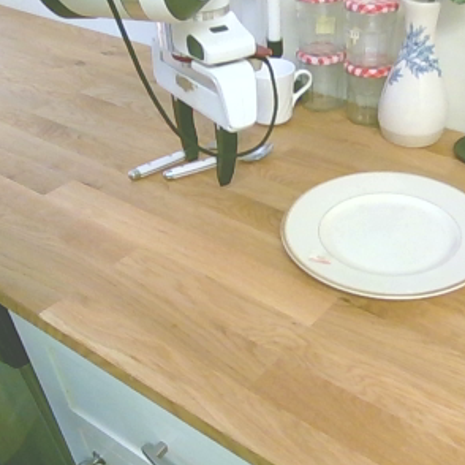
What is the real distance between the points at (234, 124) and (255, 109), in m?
0.03
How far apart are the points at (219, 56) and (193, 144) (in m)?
0.20
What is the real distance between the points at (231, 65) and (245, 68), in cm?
1.6
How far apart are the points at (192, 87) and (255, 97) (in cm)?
9.4
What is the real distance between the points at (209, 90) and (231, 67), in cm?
4.7
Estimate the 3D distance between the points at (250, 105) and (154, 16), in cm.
14.7
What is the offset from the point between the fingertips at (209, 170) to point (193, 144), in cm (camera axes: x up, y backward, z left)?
3.7, -1.2, 2.4
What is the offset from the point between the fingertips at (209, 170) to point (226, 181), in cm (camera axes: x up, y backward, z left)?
-1.9, 3.3, -2.9
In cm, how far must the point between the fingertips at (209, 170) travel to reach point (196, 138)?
5.0
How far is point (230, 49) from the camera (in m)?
0.68
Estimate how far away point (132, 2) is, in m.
0.59
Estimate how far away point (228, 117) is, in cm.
70.6
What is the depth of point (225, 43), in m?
0.68
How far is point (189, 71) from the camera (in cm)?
75.2
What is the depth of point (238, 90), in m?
0.70
